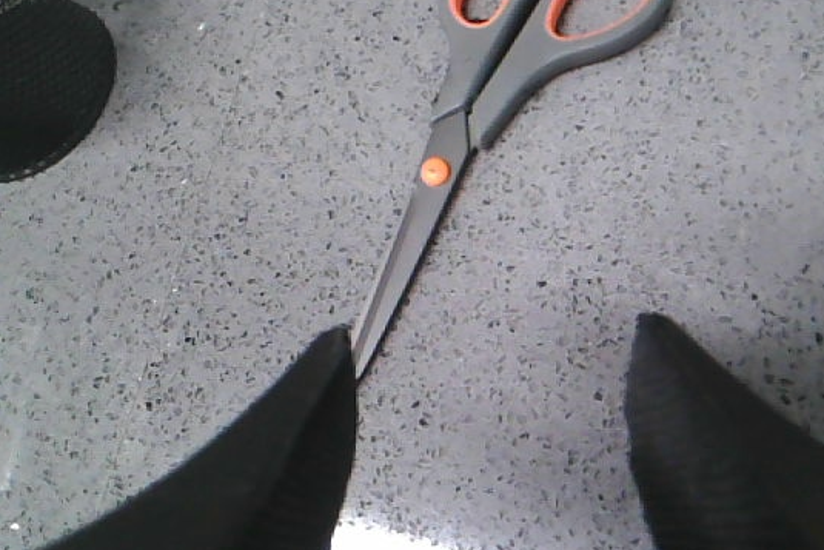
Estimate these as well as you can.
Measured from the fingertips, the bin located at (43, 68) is 257 mm away.
